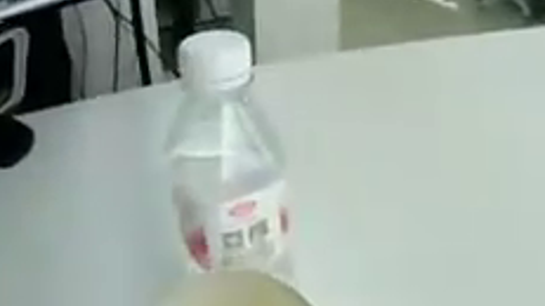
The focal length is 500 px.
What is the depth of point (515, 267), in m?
0.341
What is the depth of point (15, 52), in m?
1.338
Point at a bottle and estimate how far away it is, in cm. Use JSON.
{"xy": [225, 149], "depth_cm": 22.1}
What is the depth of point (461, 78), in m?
0.624
